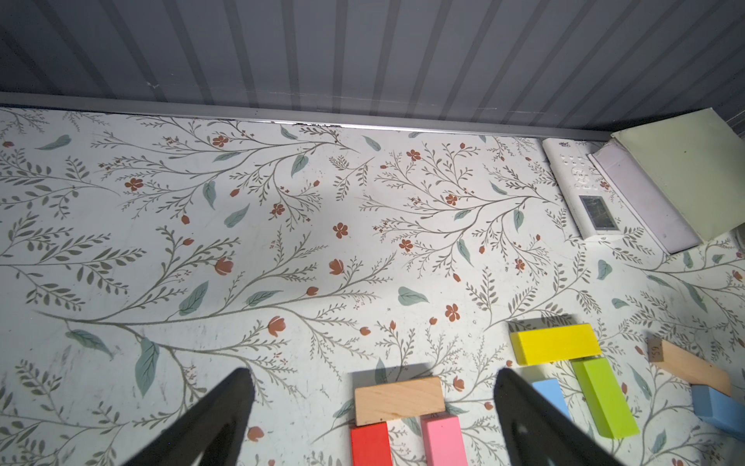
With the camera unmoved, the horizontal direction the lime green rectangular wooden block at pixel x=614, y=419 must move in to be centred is left.
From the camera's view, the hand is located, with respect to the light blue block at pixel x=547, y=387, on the left.
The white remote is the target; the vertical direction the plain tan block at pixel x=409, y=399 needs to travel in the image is up.
